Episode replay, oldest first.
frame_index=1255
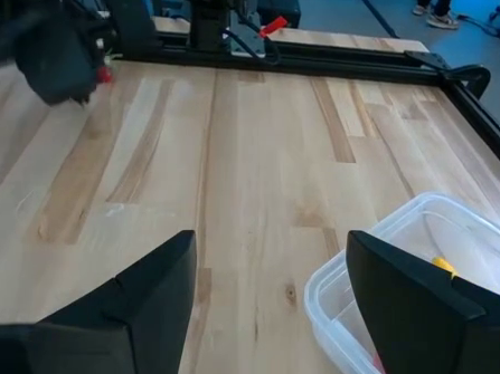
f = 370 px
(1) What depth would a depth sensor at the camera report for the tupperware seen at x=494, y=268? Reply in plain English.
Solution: The camera is separated from the tupperware seen at x=494, y=268 by 310 mm.
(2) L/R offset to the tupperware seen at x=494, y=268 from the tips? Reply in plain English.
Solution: Relative to the jaws, the side-to-side position of the tupperware seen at x=494, y=268 is 203 mm right.
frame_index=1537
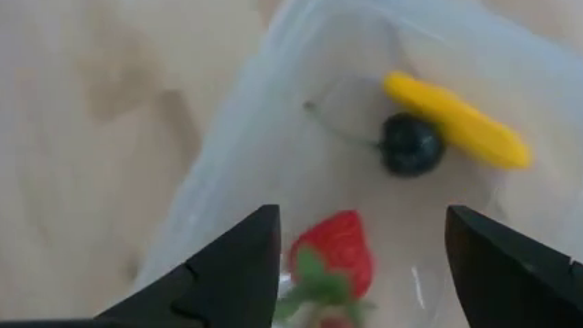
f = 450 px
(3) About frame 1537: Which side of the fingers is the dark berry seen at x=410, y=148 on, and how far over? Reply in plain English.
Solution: With respect to the gripper tips, the lateral displacement of the dark berry seen at x=410, y=148 is 18 mm right.
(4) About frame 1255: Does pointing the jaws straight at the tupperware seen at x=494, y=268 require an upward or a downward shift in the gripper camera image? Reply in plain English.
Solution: Judging by the wrist camera, the tool tip reaches alignment with the tupperware seen at x=494, y=268 by moving down.
